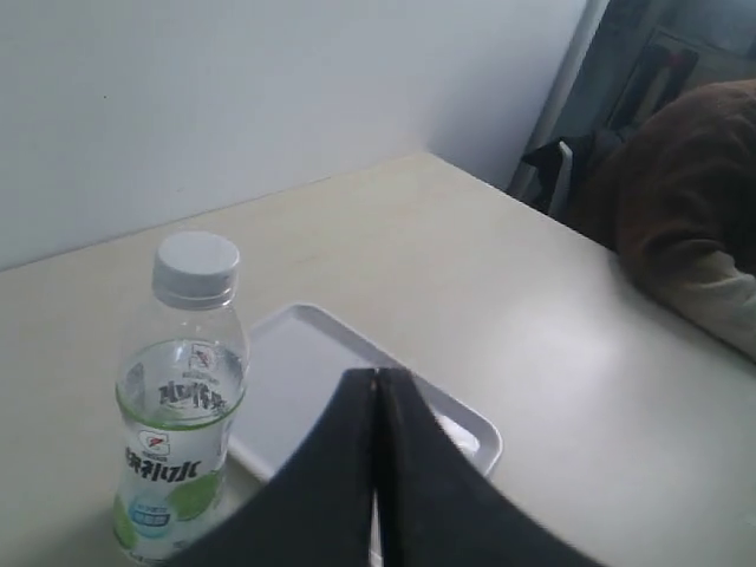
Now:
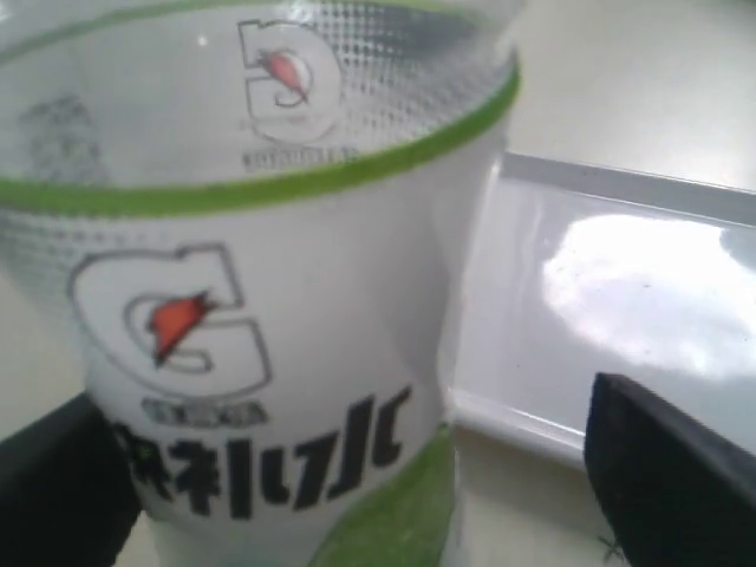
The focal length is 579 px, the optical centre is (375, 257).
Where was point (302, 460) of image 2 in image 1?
[171, 470]
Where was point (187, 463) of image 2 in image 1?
[146, 465]
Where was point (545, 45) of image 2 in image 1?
[432, 246]
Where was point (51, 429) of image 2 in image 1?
on the gripper
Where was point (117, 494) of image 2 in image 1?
on the gripper
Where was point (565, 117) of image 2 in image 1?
[406, 311]
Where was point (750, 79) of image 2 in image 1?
[532, 314]
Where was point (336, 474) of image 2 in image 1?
[178, 476]
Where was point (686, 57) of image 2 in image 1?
[509, 284]
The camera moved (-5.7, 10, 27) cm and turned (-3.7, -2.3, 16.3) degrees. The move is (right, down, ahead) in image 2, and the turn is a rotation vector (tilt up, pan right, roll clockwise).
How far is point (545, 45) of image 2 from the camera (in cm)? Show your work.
Same point in image 1: (432, 246)
Lens distortion: small
Without the rotation = (432, 246) rotated by (3.7, 2.3, -16.3) degrees = (445, 190)
Shift in y = 190 - 45 = 145 px
Pixels from centre = 190 - 257 = -67 px
Depth = (focal length * move down - pixels from centre * move ahead) / shift = (579 * 10 - (-67) * 27) / 145 = (5790 - (-1809)) / 145 = 7599 / 145 = 52.4 cm
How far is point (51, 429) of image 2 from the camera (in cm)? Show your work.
Same point in image 1: it moves with the camera, so can't triangulate
Estimated depth ~ 8.8 cm
